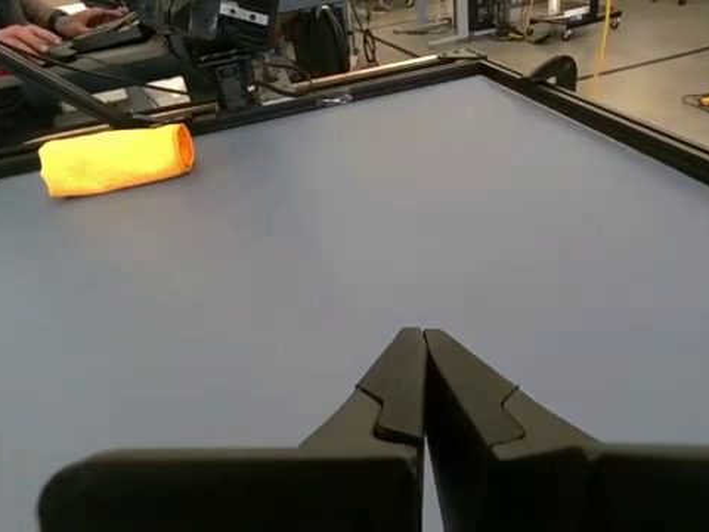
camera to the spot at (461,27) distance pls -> 3763 mm
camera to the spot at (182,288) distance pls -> 409 mm
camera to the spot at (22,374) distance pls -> 353 mm
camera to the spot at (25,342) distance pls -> 383 mm
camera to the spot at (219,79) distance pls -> 691 mm
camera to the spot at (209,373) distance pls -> 326 mm
